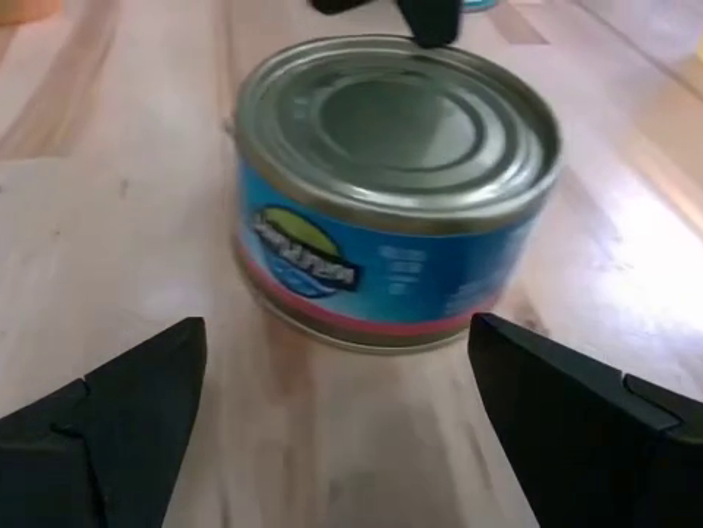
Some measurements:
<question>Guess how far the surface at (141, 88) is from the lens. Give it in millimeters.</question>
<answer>About 188 mm.</answer>
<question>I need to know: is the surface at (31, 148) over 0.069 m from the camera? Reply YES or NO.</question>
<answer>YES</answer>
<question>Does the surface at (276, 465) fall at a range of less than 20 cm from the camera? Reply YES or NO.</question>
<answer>YES</answer>
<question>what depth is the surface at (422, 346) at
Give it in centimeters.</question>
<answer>Around 12.4 cm.</answer>
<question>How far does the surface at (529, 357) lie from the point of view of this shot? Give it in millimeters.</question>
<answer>87 mm from the camera.</answer>
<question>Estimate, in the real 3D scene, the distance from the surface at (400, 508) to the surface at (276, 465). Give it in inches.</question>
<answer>1.1 in or so.</answer>
